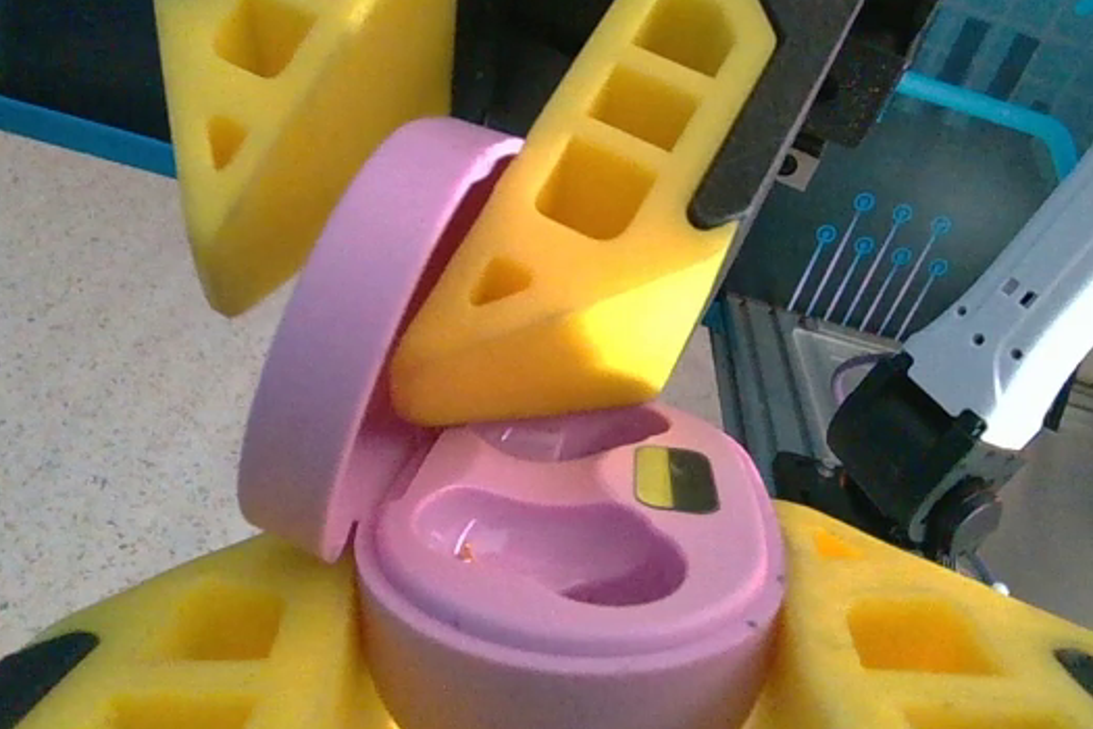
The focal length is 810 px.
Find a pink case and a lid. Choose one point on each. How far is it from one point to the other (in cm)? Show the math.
Pink case: at (548, 615), depth ≈ 5.8 cm
Lid: at (325, 448), depth ≈ 6.2 cm
Gap in the image plane ≈ 2.1 cm
Depth gap = 6.2 - 5.8 = 0.4 cm
Total distance = √(gap in the image plane² + depth gap²) = √(2.1² + 0.4²) = 2.1 cm
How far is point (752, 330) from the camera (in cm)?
71.3
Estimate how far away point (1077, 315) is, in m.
0.372
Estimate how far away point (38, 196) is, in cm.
60.2
